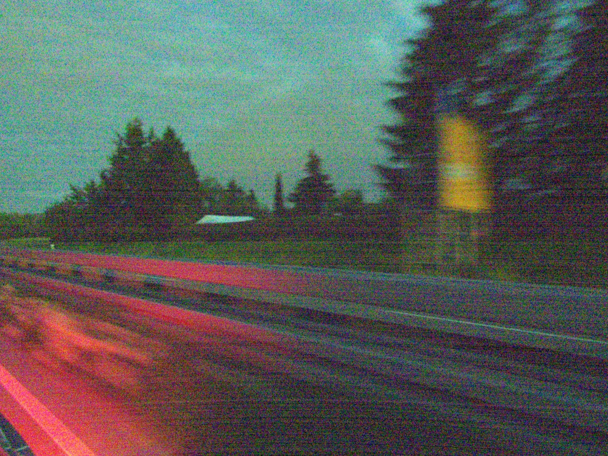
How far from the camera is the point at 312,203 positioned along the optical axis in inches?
1662

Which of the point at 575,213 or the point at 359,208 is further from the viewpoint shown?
the point at 359,208

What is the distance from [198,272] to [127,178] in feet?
110

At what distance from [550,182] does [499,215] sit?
276cm

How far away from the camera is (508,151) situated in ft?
59.0

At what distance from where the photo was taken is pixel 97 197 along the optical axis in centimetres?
4697

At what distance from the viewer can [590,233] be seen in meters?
17.9

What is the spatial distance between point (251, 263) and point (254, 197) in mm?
41504

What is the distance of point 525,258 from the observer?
14.0m

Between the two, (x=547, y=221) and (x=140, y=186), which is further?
(x=140, y=186)

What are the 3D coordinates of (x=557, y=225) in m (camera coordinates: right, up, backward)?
(12.17, 0.11, -18.67)

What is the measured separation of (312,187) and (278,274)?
84.5 feet

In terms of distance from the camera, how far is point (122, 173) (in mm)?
47860

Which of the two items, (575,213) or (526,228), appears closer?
(575,213)

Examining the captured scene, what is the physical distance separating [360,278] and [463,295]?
5255 millimetres

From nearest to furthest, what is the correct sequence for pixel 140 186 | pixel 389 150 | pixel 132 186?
pixel 389 150, pixel 140 186, pixel 132 186

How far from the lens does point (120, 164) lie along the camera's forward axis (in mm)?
47497

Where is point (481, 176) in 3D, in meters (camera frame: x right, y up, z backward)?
(7.20, 2.01, -15.63)

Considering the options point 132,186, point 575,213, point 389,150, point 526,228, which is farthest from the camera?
point 132,186

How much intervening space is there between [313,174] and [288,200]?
4.12m

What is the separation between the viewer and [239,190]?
205 ft

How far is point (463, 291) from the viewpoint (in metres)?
12.3

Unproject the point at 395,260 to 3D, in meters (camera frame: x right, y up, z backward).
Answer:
(3.97, -1.36, -16.61)
